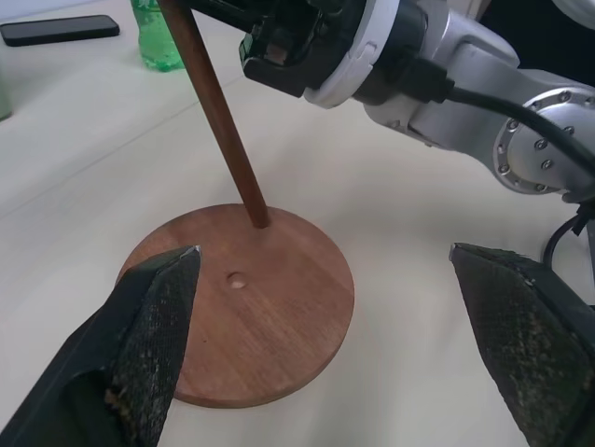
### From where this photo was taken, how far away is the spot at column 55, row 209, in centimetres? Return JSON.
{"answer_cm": 27.8}

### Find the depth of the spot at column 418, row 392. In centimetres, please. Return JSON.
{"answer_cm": 18.9}

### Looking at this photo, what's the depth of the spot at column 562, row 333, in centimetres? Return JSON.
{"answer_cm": 6.0}

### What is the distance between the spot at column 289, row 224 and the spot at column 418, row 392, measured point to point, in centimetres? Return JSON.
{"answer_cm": 13.1}

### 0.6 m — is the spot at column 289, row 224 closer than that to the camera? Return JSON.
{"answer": true}

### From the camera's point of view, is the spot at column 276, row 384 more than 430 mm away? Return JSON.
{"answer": false}

